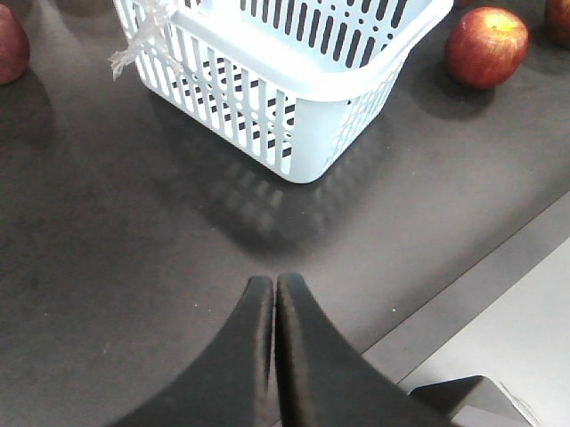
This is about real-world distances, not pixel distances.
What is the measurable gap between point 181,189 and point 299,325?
0.32 metres

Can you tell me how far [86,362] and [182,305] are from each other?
75mm

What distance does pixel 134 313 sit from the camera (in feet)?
1.10

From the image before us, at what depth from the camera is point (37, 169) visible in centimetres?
40.3

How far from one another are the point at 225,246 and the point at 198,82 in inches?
5.49

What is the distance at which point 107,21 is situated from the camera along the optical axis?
52.4 centimetres

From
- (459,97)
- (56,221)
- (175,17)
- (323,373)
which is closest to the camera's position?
(323,373)

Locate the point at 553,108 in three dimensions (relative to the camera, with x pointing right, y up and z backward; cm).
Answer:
(30.4, 9.8, -48.1)

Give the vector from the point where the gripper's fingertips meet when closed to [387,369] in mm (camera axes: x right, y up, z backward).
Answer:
(80, -92, -193)

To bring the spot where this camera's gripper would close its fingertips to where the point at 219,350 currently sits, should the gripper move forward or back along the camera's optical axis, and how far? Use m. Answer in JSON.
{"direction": "back", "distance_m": 0.041}

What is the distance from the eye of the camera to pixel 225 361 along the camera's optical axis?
2.97 inches

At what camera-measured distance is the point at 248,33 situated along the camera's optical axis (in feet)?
1.69

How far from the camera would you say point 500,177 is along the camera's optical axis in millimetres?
424

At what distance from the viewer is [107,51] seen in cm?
49.4

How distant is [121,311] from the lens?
33.6cm

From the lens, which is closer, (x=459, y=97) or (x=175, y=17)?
(x=175, y=17)

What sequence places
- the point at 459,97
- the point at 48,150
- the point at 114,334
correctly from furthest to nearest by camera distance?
the point at 459,97
the point at 48,150
the point at 114,334

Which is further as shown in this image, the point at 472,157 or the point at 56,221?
the point at 472,157

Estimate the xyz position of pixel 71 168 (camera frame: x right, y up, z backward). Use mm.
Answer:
(-185, 27, -405)

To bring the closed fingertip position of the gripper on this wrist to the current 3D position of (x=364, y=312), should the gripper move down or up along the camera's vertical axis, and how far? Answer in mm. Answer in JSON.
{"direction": "down", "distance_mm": 60}

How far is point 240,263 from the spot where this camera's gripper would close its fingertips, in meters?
0.24

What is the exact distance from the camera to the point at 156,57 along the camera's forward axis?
376mm

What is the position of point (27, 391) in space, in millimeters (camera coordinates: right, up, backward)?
(-169, -133, -303)

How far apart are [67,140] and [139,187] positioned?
92 millimetres

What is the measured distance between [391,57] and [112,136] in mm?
274

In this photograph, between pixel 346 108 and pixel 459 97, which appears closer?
pixel 346 108

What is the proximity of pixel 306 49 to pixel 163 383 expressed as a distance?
1.182 ft
